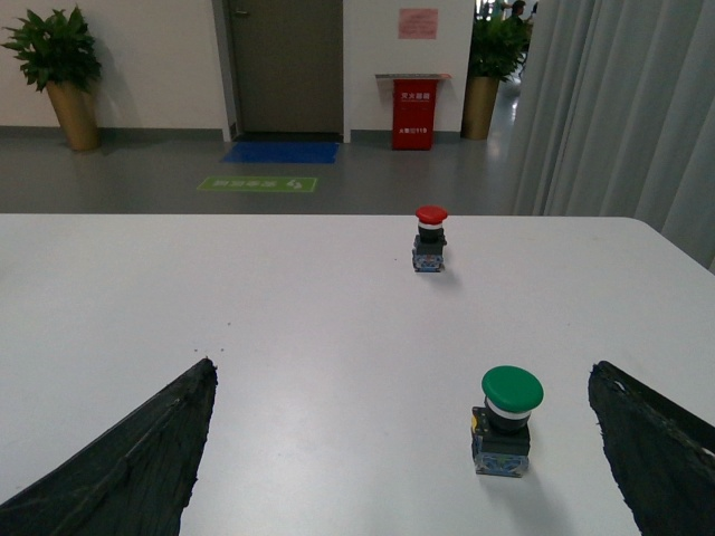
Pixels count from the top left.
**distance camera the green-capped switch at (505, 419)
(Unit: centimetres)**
25.5

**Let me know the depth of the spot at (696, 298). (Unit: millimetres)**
509

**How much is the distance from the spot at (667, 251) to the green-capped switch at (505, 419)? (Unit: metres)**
0.506

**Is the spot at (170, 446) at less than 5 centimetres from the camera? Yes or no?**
no

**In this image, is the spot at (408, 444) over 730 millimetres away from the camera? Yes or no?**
no

